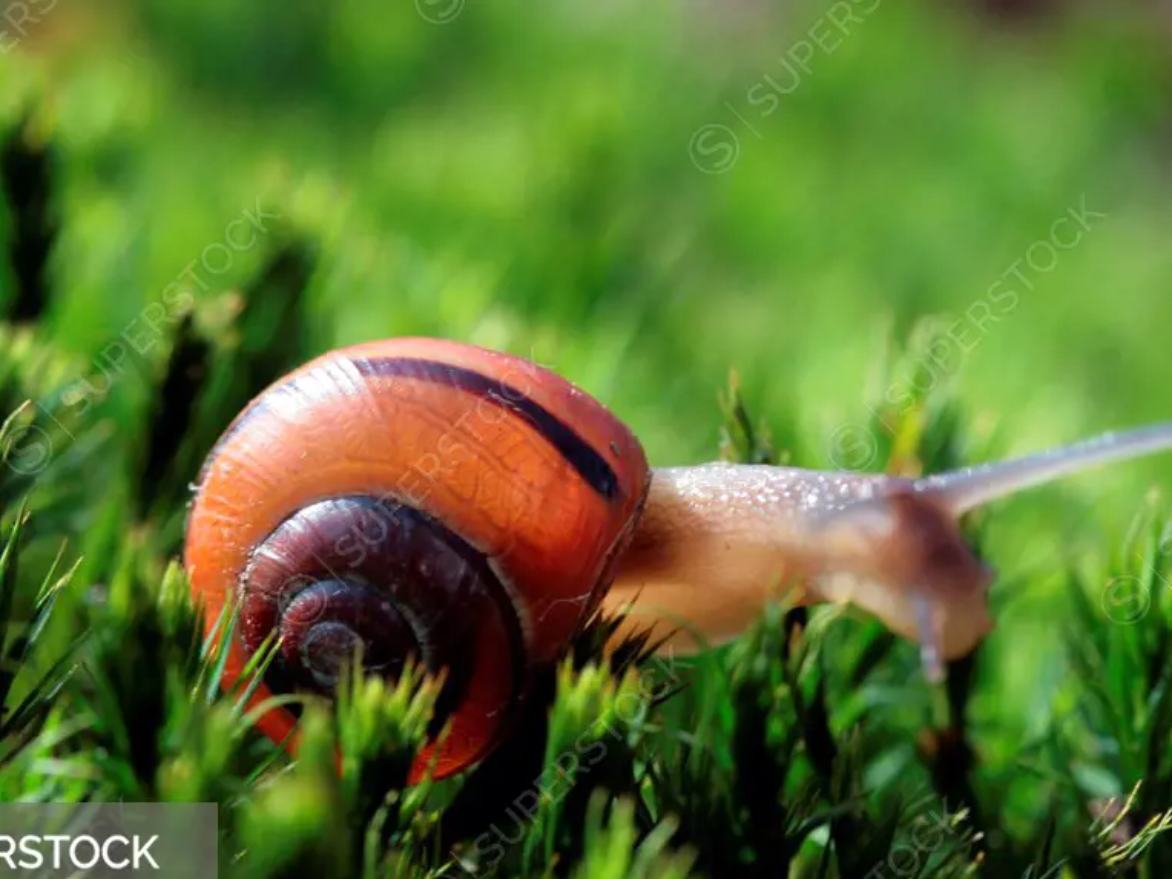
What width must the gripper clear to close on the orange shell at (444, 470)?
20 millimetres.
